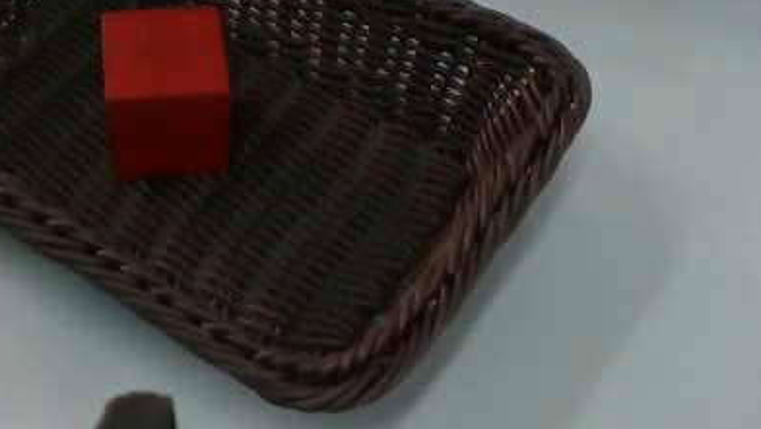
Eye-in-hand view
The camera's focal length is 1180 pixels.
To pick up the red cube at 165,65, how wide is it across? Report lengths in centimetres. roughly 5 cm
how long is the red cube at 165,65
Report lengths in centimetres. roughly 7 cm
